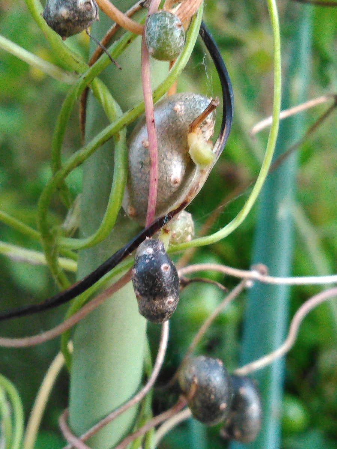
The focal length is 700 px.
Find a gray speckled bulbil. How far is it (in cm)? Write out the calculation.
Location: (167, 154)
Edge pixels: (137, 220), (191, 93)
Span in the image = sqrt((191 - 137)^2 + (220 - 93)^2) = 138 px
Real span: about 2.7 cm
Depth = focal length * real span / span in the image = 700 * 2.7 / 138 = 13.7 cm
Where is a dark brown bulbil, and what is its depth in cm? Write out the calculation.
Location: (155, 281)
Edge pixels: (149, 238), (161, 323)
Span in the image = sqrt((161 - 149)^2 + (323 - 238)^2) = 86 px
Real span: about 1.5 cm
Depth = focal length * real span / span in the image = 700 * 1.5 / 86 = 12.2 cm
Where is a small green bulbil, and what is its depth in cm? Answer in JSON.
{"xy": [164, 36], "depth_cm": 12.6}
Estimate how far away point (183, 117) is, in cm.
13.5
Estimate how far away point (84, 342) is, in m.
0.15
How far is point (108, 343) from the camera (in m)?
0.15
